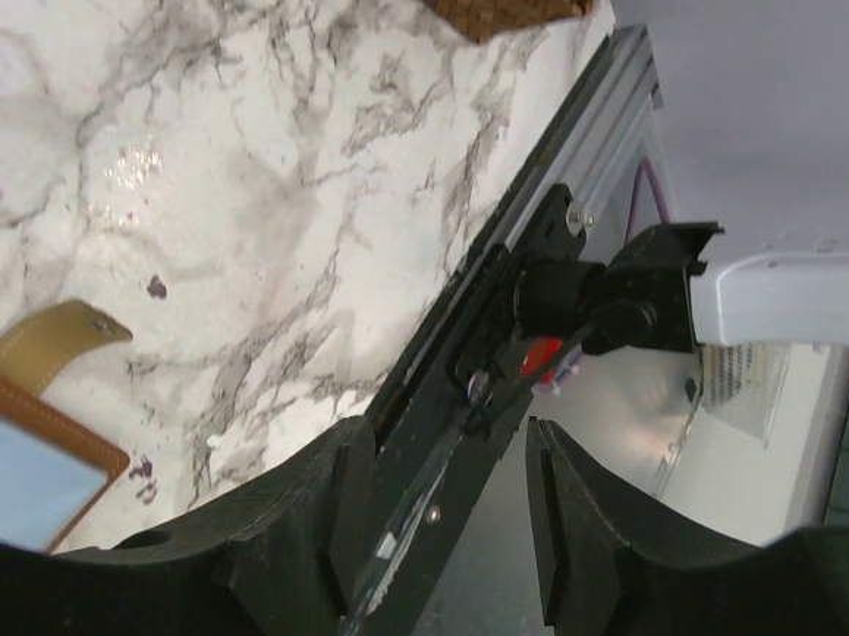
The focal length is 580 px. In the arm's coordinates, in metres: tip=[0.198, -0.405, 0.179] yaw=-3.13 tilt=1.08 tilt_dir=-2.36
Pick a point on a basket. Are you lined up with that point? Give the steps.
Basket: at (477, 21)
Going straight down, the gripper lands at: (153, 356)
Offset right in the image ≈ 0.189 m
Offset up in the image ≈ 0.175 m
Image right, in the arm's axes = (cos(yaw), sin(yaw)) = (cos(-3.13), sin(-3.13)) = (-1.000, -0.012)
Image up, in the arm's axes = (-sin(yaw), cos(yaw)) = (0.012, -1.000)
Move = offset right × image right + offset up × image up = 0.189 × (-1.000, -0.012) + 0.175 × (0.012, -1.000) = (-0.187, -0.177) m
New position = tip + move = (0.198, -0.405) + (-0.187, -0.177) = (0.011, -0.582) m
Length of the move = √((-0.187)² + (-0.177)²) = 0.257 m
Lined up (within 0.02 m)? 0.257 ≥ 0.02, so no
